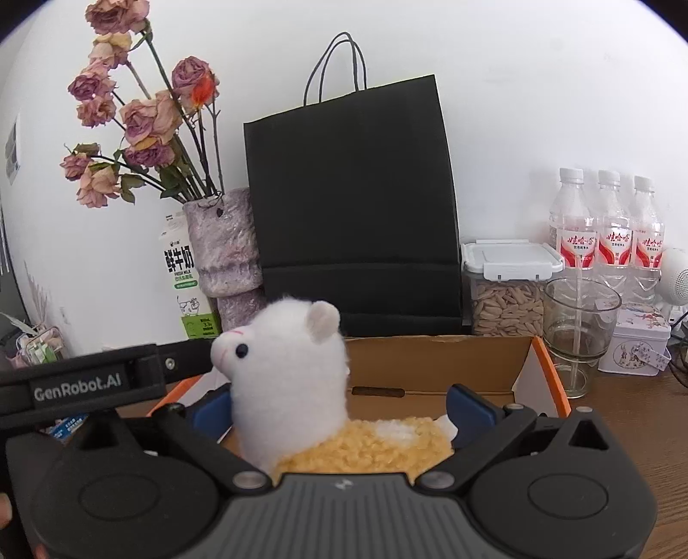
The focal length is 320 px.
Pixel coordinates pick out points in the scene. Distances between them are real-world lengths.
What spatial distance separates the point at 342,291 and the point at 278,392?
282mm

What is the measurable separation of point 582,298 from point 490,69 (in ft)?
1.013

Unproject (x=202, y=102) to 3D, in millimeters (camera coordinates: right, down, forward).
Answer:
(-137, -198, 236)

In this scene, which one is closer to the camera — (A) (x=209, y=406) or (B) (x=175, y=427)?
(B) (x=175, y=427)

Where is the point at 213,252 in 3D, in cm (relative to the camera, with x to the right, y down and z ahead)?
(-18.2, -8.0, 41.2)

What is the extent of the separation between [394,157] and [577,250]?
242 millimetres

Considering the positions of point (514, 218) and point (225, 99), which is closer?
point (514, 218)

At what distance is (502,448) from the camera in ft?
0.213

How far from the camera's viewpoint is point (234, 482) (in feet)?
0.177

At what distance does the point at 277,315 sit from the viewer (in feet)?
0.416

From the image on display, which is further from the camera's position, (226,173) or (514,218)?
(226,173)

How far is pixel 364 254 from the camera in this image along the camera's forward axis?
357 millimetres

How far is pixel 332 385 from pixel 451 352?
20.8 centimetres

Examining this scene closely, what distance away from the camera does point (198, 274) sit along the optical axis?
0.491 metres

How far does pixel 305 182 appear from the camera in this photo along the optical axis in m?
0.350

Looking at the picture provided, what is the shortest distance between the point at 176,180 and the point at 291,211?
0.655 ft

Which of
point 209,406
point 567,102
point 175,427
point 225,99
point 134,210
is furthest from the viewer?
point 134,210

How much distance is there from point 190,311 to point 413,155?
0.442m

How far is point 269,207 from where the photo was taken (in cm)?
37.6

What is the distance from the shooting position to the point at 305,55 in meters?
0.364

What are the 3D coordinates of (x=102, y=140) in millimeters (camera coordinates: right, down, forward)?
(-643, -447, 568)

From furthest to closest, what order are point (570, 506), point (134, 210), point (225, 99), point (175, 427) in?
1. point (134, 210)
2. point (225, 99)
3. point (175, 427)
4. point (570, 506)

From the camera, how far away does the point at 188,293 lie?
505mm
